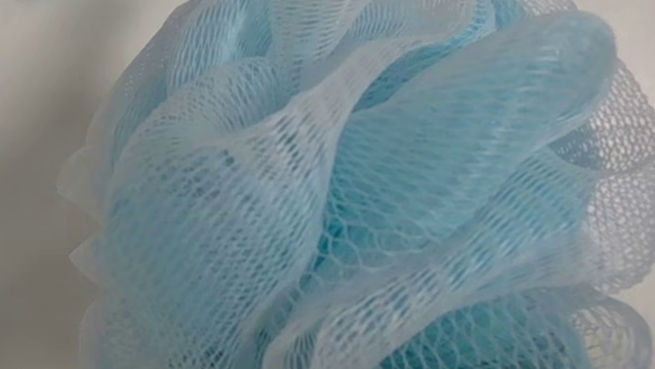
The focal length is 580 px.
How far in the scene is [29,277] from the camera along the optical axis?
0.276 m

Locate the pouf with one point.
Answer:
[370,227]

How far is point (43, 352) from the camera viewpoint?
277 millimetres

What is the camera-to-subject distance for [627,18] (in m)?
0.302

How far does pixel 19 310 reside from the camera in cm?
27.6

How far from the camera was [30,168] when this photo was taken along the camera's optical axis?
0.276 m

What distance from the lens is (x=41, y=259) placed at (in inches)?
10.89

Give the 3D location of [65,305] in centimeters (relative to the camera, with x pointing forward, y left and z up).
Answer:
(27.8, 13.1, -6.0)

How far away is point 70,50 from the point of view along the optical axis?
0.279 m

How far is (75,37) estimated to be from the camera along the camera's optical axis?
279mm

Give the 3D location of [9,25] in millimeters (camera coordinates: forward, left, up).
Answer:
(277, 155, 78)
